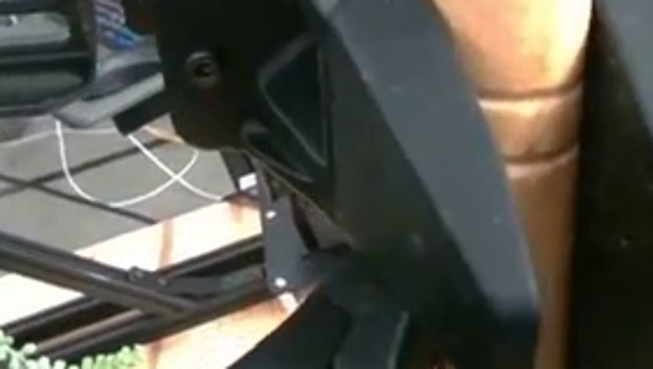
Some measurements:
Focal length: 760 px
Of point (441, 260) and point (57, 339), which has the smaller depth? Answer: point (441, 260)
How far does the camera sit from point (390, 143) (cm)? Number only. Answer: 7.3
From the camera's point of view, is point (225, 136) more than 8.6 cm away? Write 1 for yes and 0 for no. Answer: 1
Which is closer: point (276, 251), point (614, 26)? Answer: point (614, 26)
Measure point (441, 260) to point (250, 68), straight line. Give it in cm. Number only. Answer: 5.6
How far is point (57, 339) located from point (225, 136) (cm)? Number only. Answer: 62.8
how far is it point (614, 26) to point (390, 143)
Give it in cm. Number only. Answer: 2.7
